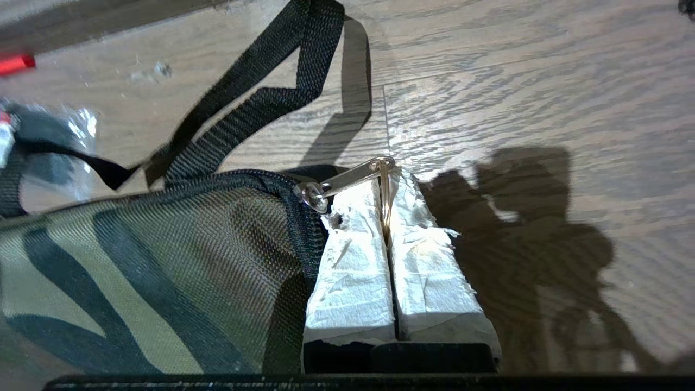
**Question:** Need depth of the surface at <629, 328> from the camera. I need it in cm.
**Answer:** ~23.5 cm.

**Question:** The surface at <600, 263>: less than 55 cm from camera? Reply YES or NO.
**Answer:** YES.

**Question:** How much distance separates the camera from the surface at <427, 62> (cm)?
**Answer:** ~27.1 cm.

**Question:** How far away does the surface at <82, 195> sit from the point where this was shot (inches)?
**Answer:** ~15.5 in.

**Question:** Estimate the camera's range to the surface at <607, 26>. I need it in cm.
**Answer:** ~23.4 cm.

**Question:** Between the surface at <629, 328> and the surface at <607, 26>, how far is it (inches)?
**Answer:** ~8.1 in.

